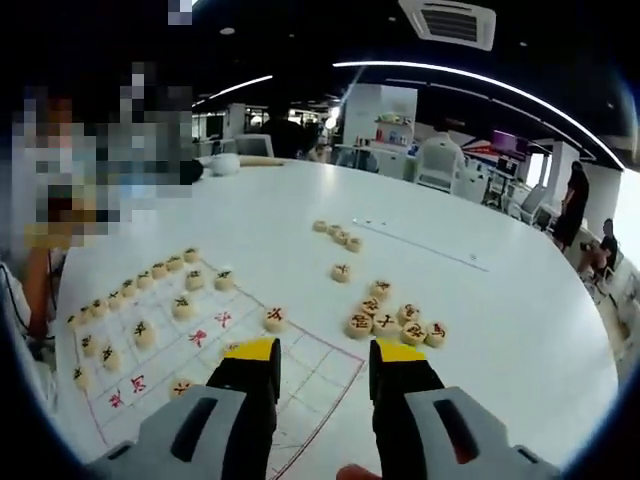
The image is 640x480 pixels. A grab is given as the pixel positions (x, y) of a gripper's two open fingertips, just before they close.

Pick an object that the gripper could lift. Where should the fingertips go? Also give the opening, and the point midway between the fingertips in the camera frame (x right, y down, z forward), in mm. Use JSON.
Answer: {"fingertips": [[255, 319], [296, 323]], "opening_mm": 42, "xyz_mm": [-49, 81, 199]}

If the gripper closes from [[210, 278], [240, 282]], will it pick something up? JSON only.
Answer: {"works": true}

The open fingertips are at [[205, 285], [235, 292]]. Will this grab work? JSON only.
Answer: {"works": false, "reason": "slips"}

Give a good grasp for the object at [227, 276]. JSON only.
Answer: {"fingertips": [[211, 278], [240, 283]]}

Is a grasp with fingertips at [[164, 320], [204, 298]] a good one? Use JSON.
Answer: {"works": true}

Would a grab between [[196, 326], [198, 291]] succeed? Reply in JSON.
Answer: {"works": false, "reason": "slips"}

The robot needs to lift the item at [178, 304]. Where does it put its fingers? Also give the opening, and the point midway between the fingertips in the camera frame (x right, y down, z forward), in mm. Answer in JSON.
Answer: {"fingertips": [[166, 317], [201, 300]], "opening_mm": 51, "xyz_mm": [-159, 76, 192]}

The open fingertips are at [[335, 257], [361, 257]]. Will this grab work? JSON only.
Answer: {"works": false, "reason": "misses"}

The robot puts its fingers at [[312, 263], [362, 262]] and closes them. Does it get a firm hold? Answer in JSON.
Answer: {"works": false, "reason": "misses"}

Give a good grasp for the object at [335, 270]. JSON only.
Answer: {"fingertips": [[323, 272], [357, 277]]}

